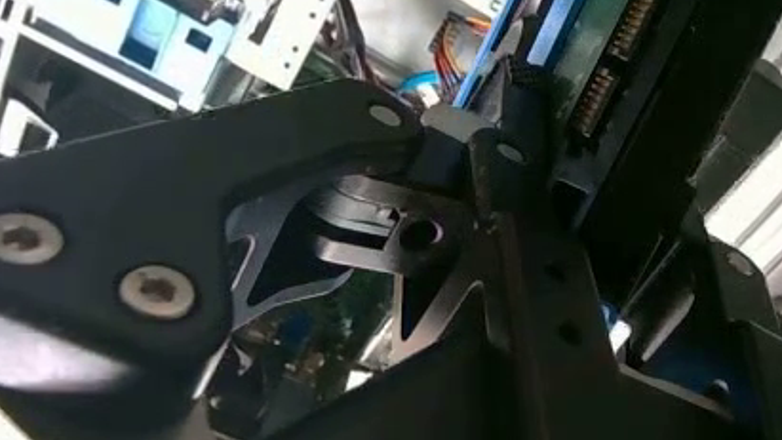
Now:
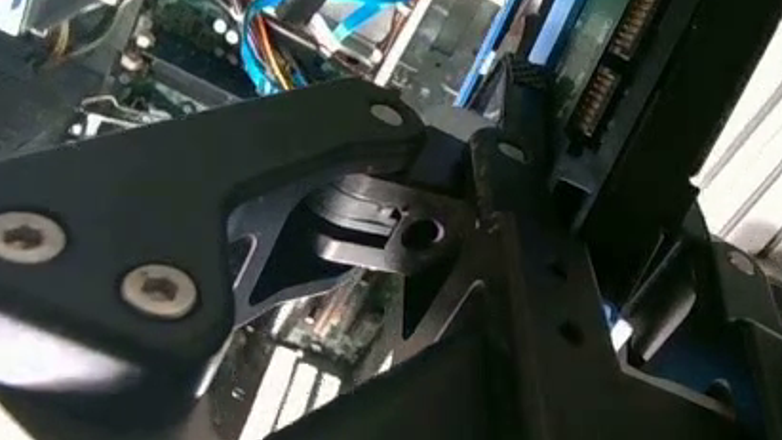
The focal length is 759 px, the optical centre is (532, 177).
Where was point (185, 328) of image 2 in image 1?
on the gripper
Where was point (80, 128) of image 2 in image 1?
hidden
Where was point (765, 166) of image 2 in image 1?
out of view
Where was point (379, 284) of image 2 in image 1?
hidden
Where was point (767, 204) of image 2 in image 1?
out of view
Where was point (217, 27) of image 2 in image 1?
hidden
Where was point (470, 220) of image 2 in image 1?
on the gripper
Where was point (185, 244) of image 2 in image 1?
on the gripper
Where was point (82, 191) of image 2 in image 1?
on the gripper
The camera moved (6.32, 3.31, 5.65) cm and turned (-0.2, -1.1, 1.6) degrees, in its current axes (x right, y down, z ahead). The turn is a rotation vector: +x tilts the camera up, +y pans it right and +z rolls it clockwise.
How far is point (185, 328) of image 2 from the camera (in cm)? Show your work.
In image 1: it moves with the camera, so can't triangulate
Depth ≈ 6.6 cm
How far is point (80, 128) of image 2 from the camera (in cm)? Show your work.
In image 1: hidden, so can't triangulate
Depth ≈ 48.6 cm
